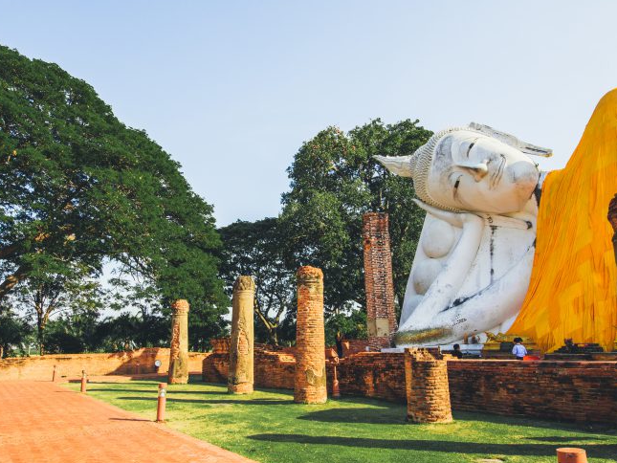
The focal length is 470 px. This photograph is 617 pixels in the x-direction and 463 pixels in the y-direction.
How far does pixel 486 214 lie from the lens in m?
17.8

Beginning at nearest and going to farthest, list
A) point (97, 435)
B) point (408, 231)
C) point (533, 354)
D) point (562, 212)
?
point (97, 435) < point (533, 354) < point (562, 212) < point (408, 231)

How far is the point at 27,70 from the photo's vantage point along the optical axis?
23.3 metres

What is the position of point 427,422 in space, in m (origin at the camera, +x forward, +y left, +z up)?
(8.01, -2.04, -3.31)

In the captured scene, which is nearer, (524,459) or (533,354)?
(524,459)

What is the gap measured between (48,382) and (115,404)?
9.87 m

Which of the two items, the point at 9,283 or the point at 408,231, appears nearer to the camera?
the point at 9,283

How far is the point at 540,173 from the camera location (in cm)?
1703

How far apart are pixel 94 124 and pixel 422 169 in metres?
16.6

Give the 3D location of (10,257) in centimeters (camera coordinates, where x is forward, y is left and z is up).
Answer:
(2398, 1558, -140)

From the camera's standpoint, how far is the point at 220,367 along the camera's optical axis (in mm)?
19218

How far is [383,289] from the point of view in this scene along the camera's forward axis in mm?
22096

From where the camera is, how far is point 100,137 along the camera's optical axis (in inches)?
948

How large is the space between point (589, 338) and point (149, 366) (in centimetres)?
2256

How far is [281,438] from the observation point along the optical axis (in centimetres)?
703

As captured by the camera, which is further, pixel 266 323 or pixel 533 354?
pixel 266 323

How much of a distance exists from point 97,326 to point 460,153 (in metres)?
27.7

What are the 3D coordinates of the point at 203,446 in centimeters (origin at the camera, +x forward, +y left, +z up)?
(669, 155, -316)

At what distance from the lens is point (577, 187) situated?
574 inches

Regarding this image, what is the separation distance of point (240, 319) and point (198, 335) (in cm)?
1732

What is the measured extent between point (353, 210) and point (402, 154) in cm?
562

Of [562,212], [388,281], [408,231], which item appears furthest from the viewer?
[408,231]

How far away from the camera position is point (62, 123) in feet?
73.4
